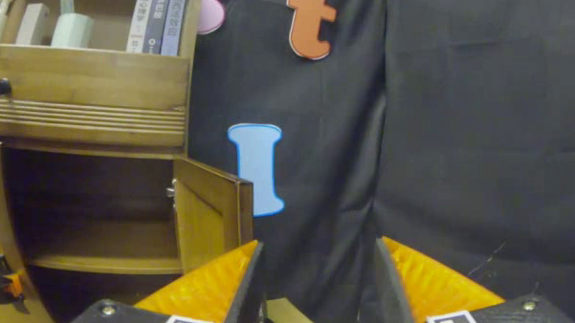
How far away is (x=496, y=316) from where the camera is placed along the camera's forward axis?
62 mm

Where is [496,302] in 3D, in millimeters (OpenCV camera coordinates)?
(67, 59, 77)

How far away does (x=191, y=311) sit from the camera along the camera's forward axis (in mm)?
91

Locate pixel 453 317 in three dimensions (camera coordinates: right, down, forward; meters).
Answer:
(0.044, 0.053, 0.068)

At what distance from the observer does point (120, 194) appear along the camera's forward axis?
0.478 meters

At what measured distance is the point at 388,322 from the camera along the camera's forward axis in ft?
0.311

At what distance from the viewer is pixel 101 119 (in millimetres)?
221

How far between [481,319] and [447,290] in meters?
0.030

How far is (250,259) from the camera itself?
0.443 feet

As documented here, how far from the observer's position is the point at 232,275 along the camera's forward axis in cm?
11.9

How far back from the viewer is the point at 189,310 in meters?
0.091

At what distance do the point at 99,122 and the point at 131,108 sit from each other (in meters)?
0.032

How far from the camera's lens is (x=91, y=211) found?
0.451m

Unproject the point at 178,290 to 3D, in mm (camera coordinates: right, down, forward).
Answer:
(-42, 58, 103)
